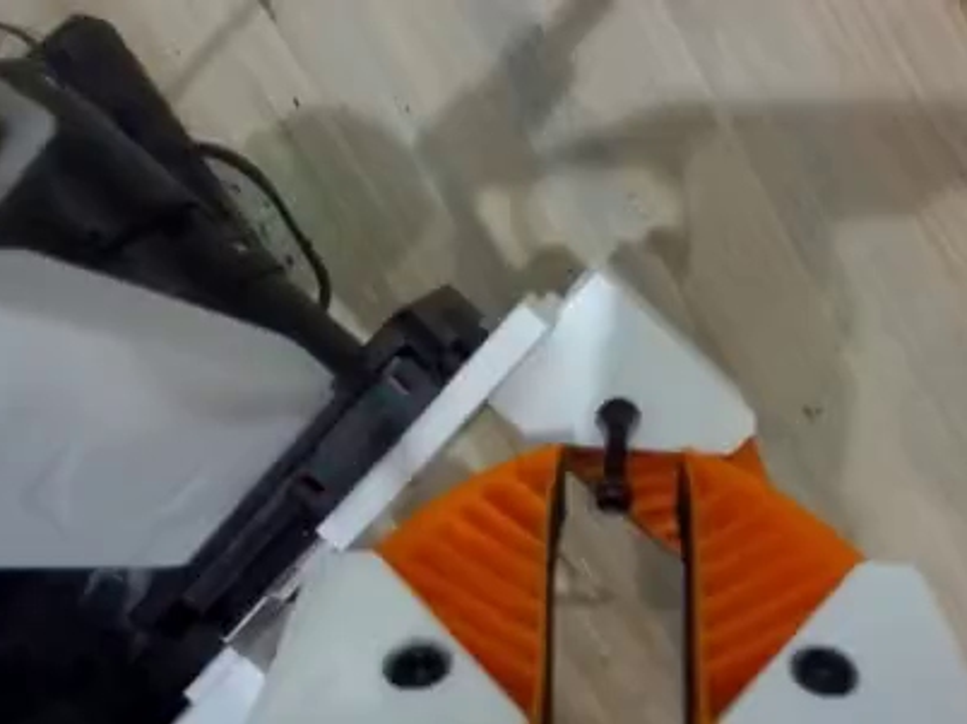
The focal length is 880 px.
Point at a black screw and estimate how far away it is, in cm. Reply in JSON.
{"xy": [619, 412], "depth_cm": 20.0}
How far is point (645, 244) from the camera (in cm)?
36.0
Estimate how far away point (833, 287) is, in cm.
35.7
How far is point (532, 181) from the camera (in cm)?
35.8
